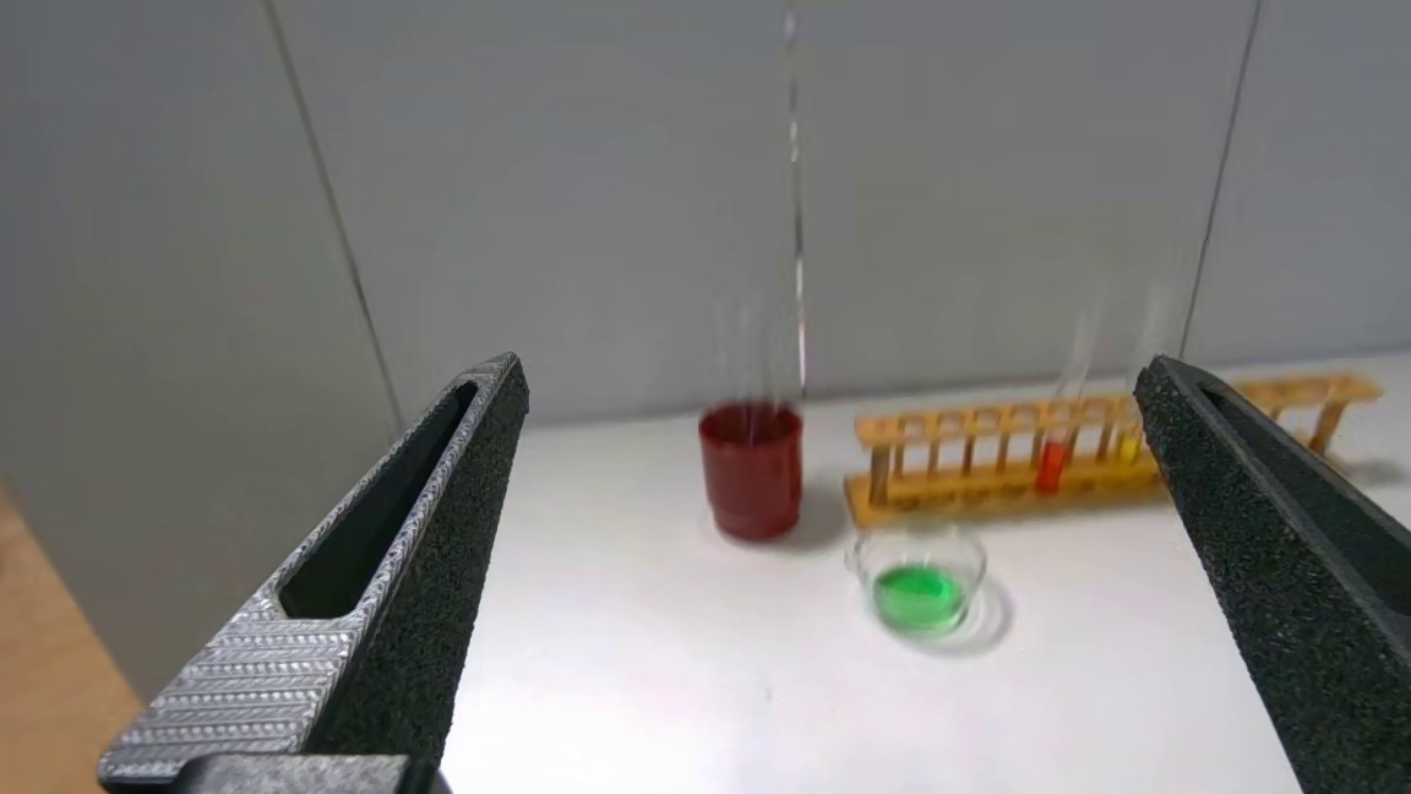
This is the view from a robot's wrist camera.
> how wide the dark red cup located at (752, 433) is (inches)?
Somewhere near 2.9 inches.
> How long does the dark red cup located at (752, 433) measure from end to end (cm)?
Around 10.7 centimetres, longest side.
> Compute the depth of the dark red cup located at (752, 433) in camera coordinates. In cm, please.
Maybe 62.9 centimetres.
